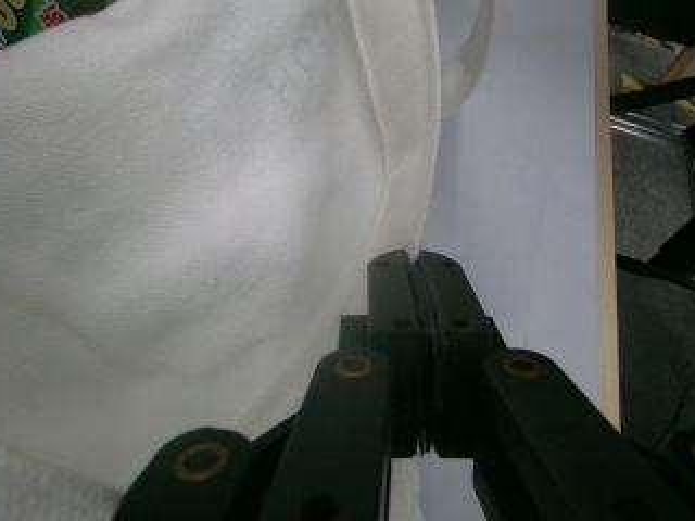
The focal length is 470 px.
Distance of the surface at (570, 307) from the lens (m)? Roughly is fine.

0.22 m or so.

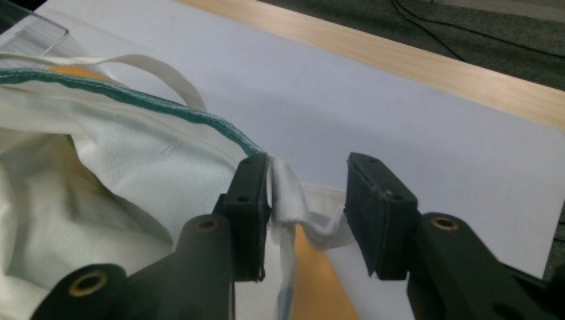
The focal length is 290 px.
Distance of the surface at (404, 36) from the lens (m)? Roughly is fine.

1.24 m or so.

